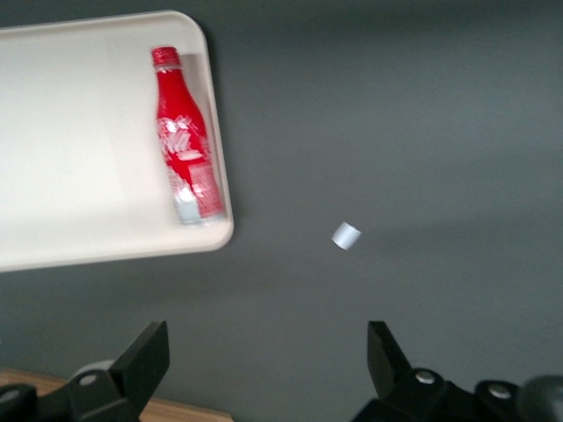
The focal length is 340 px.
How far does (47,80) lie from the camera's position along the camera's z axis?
381 millimetres

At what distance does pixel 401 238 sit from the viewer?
43.2 cm

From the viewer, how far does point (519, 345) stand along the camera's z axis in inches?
18.68

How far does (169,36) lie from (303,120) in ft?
0.578

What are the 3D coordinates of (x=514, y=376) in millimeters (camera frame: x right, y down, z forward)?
(331, 240, 486)

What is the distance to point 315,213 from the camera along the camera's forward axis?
422mm

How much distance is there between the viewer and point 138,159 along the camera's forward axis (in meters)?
0.403

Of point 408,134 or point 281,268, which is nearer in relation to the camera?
point 408,134

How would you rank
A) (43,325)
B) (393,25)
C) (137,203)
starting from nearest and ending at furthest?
(393,25) < (137,203) < (43,325)

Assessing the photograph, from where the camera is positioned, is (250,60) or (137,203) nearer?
(250,60)

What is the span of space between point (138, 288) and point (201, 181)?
0.178 metres

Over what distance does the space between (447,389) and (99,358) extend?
1.646 feet

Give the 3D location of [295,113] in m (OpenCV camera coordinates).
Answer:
(0.011, -0.114, 0.395)

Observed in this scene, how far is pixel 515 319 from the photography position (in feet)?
1.524

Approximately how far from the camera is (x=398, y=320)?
1.508ft

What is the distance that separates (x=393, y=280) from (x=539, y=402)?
318 millimetres

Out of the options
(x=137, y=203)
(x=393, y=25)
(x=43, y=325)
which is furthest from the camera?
(x=43, y=325)

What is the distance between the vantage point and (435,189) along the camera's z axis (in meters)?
0.419

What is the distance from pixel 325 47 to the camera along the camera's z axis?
0.379m

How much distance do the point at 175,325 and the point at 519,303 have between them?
18.44 inches

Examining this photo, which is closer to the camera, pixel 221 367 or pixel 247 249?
pixel 247 249

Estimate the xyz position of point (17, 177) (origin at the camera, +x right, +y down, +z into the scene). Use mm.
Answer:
(-323, -41, 404)

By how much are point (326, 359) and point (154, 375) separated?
391 mm
